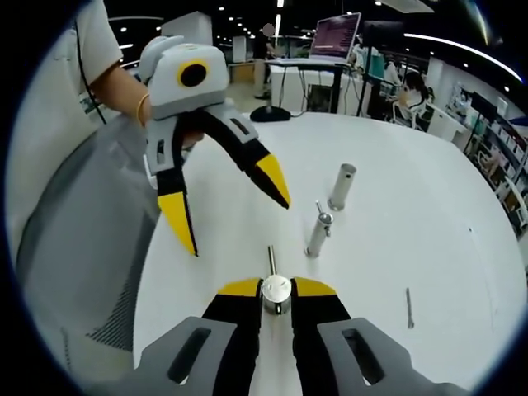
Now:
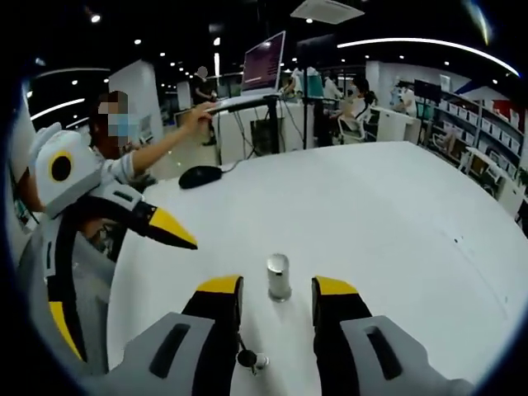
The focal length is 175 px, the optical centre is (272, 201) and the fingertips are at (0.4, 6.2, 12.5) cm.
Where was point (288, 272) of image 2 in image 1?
[352, 180]
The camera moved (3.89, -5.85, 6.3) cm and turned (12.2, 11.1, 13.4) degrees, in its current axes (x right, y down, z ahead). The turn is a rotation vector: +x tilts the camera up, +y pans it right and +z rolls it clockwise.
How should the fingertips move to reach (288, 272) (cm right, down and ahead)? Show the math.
Same point in image 1: (352, 180)
Lens distortion: too large to triangulate
Depth ≈ 13.9 cm
Right of the camera ≈ 1.3 cm
Down from the camera ≈ 6.0 cm
From the fingertips = (right, down, depth) - fingertips = (1.3, 6.0, 13.9) - (0.4, 6.2, 12.5) = (0.9, -0.2, 1.4) cm
Would closing now pinch that exact spot? maybe
